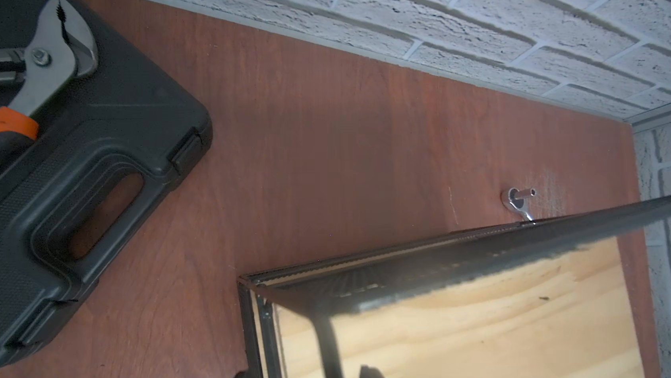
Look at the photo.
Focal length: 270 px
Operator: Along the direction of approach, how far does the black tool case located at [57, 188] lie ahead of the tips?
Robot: Around 118 millimeters
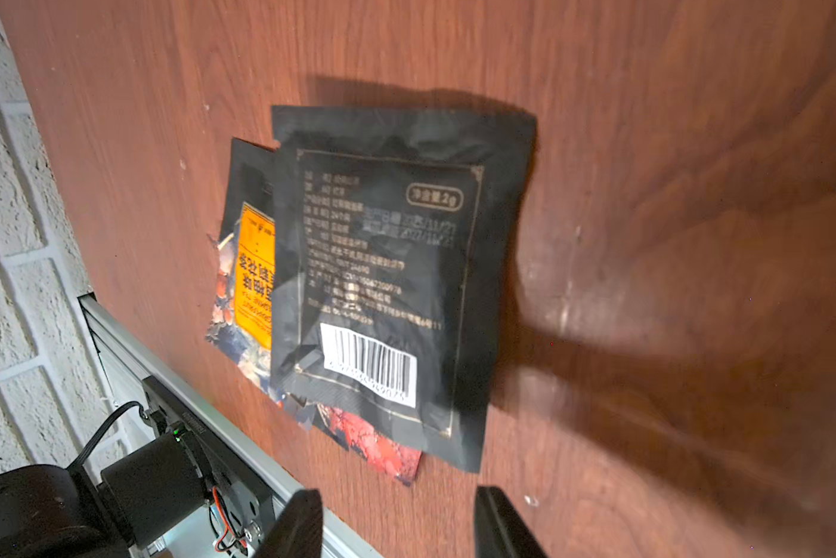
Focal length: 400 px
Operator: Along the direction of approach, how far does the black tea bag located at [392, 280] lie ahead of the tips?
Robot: Around 37 millimeters
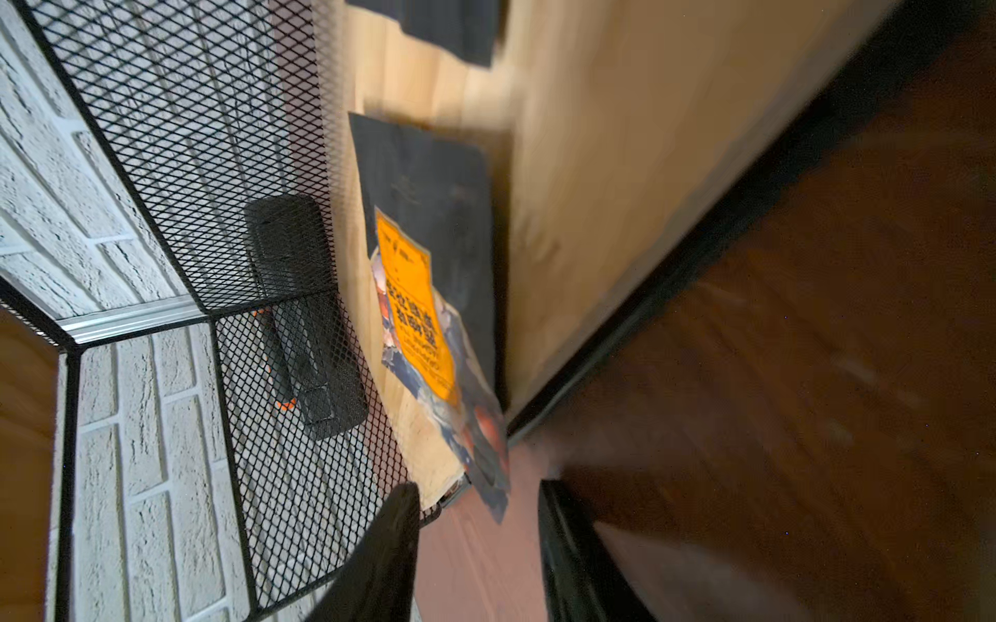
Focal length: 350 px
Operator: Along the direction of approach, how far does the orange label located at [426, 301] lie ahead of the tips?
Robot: Around 27 millimeters
